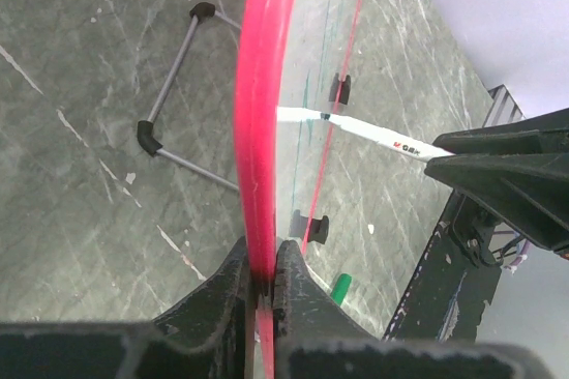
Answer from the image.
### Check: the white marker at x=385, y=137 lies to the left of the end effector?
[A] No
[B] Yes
A

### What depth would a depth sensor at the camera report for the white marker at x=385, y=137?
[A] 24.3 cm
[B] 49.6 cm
A

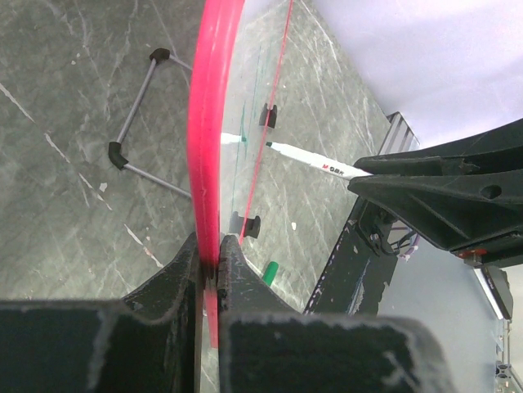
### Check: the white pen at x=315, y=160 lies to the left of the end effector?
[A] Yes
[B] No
B

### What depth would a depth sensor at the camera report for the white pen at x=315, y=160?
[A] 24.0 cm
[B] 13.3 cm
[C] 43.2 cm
A

